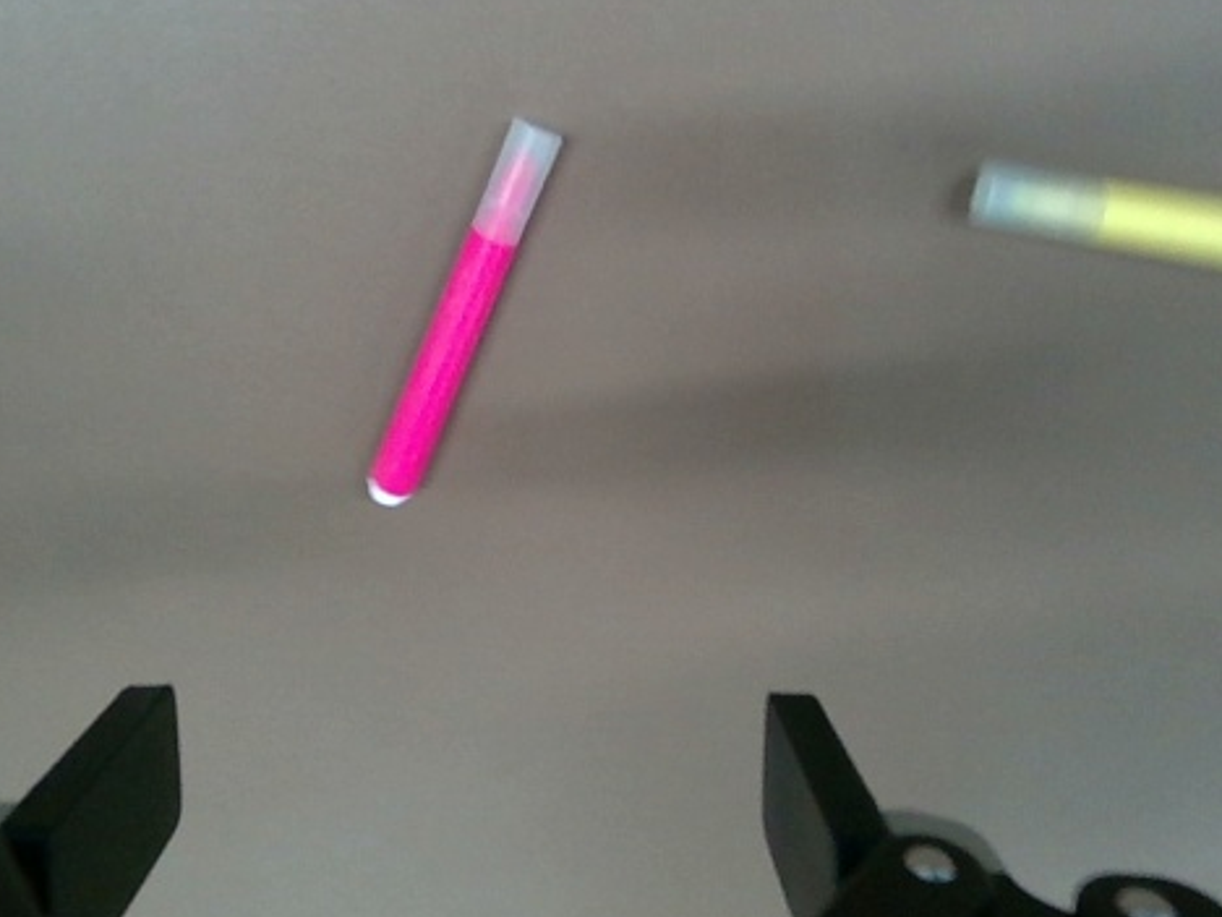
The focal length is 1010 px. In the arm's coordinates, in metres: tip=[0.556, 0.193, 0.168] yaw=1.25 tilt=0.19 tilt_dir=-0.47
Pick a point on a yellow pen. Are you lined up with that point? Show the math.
Yellow pen: at (1197, 228)
Spot straight below the gripper: (524, 373)
Offset right in the picture ≈ 0.206 m
Offset up in the picture ≈ 0.046 m
Picture right, in the arm's axes = (cos(yaw), sin(yaw)) = (cos(1.25), sin(1.25)) = (0.315, 0.949)
Picture up, in the arm's axes = (-sin(yaw), cos(yaw)) = (-0.949, 0.315)
Move = offset right × picture right + offset up × picture up = 0.206 × (0.315, 0.949) + 0.046 × (-0.949, 0.315) = (0.021, 0.210) m
Goal = tip + move = (0.556, 0.193) + (0.021, 0.210) = (0.577, 0.403) m
Distance to move = √(0.021² + 0.210²) = 0.211 m
Lined up (within 0.02 m)? 0.211 ≥ 0.02, so no
